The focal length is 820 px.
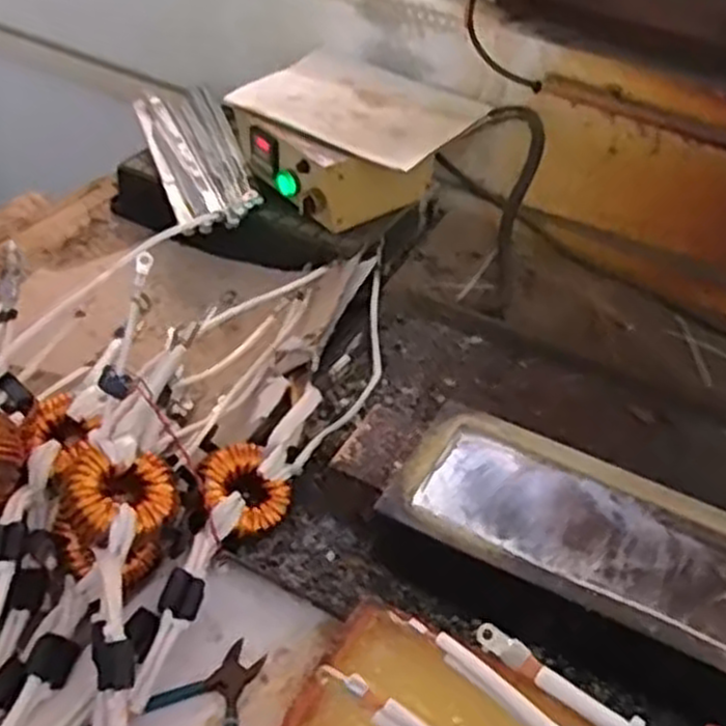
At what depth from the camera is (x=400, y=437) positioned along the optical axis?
0.691 metres

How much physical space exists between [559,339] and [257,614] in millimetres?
490

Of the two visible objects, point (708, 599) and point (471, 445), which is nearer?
point (708, 599)

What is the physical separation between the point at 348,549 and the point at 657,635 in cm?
25.7

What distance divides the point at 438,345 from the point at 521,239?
0.839ft

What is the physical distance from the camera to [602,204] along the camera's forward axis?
101.4 centimetres

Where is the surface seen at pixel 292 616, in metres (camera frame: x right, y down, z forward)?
(-0.054, 0.198, 0.636)

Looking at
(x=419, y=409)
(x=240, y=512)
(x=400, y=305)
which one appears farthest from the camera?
(x=400, y=305)

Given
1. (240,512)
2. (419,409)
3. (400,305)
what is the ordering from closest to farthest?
(240,512) < (419,409) < (400,305)

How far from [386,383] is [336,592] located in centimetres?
25.4

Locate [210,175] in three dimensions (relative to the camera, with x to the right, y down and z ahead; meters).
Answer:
(-0.183, -0.225, 1.020)

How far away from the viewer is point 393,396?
82.6 cm

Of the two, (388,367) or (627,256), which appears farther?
(627,256)

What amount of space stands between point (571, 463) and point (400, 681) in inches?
9.34

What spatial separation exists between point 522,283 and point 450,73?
0.284m

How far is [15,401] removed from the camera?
695 millimetres

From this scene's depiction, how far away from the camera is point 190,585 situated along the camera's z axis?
60.3 cm

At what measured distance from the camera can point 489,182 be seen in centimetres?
110.0

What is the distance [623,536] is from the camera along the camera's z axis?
60.4 centimetres

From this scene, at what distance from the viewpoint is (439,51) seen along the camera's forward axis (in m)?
1.045

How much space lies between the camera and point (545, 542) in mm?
603

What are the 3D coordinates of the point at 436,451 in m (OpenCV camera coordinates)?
(0.060, 0.072, 0.665)

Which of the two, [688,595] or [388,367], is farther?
[388,367]
